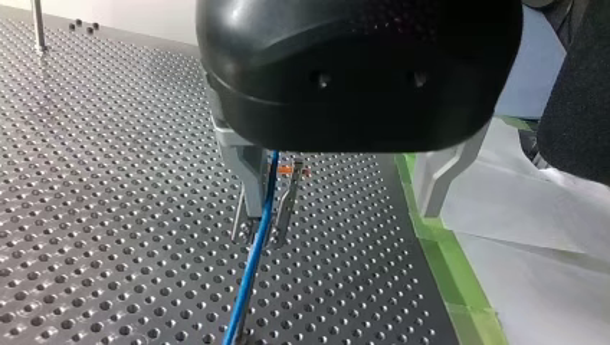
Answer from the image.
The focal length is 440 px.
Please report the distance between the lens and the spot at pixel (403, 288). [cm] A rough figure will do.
approx. 42 centimetres
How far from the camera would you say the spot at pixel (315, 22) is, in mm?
approx. 73 millimetres
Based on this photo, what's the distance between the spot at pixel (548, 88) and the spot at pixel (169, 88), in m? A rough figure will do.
approx. 0.85 metres
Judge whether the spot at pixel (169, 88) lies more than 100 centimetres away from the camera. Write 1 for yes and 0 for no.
0
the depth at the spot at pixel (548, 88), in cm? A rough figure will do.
approx. 102 centimetres
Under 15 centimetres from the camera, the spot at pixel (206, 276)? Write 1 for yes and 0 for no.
0
